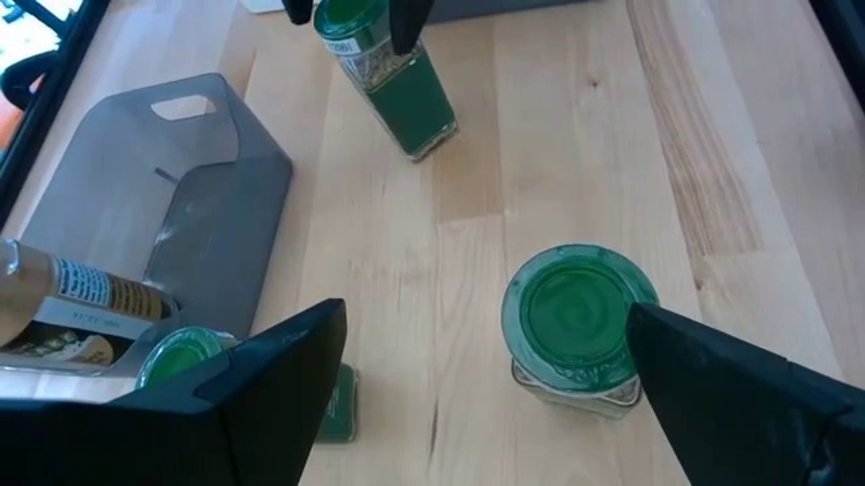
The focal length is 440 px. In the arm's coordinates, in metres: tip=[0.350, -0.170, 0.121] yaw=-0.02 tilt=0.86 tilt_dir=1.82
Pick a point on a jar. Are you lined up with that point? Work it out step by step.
Jar: at (579, 321)
Going straight down, the gripper lands at: (532, 395)
Offset right in the picture ≈ 0.025 m
Offset up in the picture ≈ 0.004 m
Picture right, in the arm's axes = (cos(yaw), sin(yaw)) = (cos(-0.02), sin(-0.02)) = (1.000, -0.020)
Picture up, in the arm's axes = (-sin(yaw), cos(yaw)) = (0.020, 1.000)
Move = offset right · picture right + offset up · picture up = 0.025 · (1.000, -0.020) + 0.004 · (0.020, 1.000) = (0.025, 0.004) m
Target = tip + move = (0.350, -0.170) + (0.025, 0.004) = (0.375, -0.166) m
Distance to move = √(0.025² + 0.004²) = 0.025 m
Lined up (within 0.02 m)? 0.025 ≥ 0.02, so no
